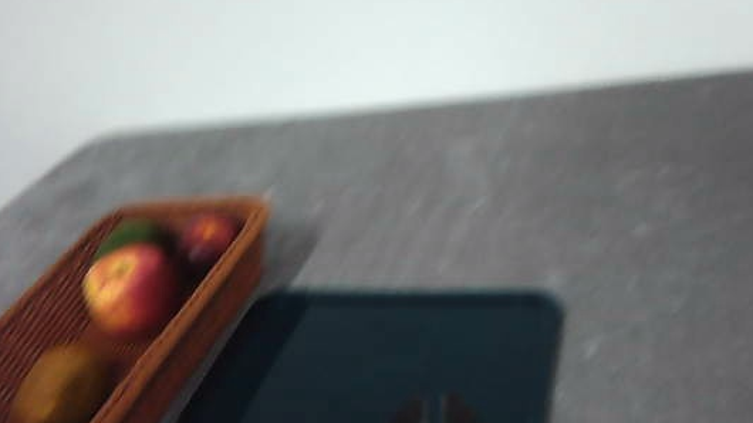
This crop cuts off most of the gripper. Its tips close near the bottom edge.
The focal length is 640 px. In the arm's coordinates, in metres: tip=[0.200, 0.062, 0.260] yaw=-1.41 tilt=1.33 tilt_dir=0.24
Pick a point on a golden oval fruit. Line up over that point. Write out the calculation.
Golden oval fruit: pixel (58, 389)
Going straight down, the gripper lands: below the picture
Gap right in the picture: about -0.330 m
Gap up in the picture: about 0.240 m
Picture right, in the arm's axes = (cos(yaw), sin(yaw)) = (cos(-1.41), sin(-1.41)) = (0.160, -0.987)
Picture up, in the arm's axes = (-sin(yaw), cos(yaw)) = (0.987, 0.160)
Move = gap right * picture right + gap up * picture up = -0.330 * (0.160, -0.987) + 0.240 * (0.987, 0.160) = (0.184, 0.364) m
Target = tip + move = (0.200, 0.062) + (0.184, 0.364) = (0.384, 0.426) m
Distance to move = sqrt(0.184^2 + 0.364^2) = 0.408 m
Lined up before the move (within 0.02 m)? 0.408 >= 0.02, so no
